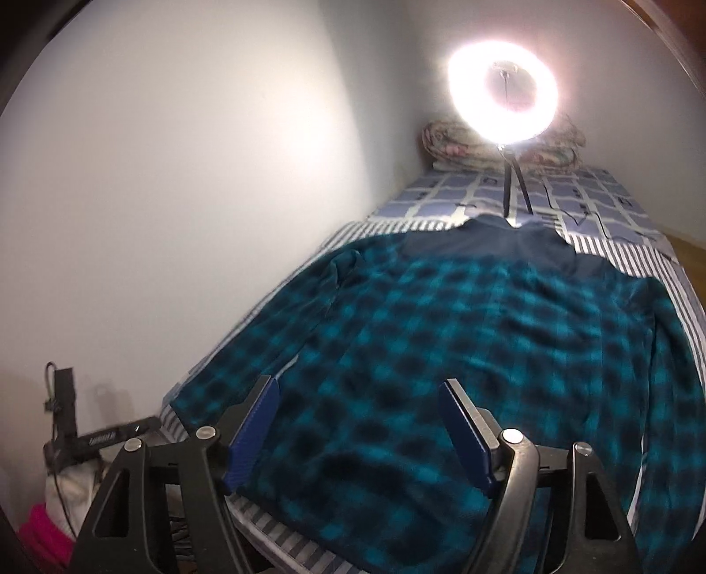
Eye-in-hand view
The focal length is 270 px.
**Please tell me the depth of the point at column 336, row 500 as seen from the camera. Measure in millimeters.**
About 233 mm

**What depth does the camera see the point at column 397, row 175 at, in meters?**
About 0.998 m

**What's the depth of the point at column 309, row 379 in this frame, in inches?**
About 14.5 in

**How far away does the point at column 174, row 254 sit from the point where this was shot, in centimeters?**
About 38.1 cm

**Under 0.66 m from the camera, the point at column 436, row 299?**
Yes

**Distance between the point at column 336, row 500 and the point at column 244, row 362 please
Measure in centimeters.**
About 28.6 cm

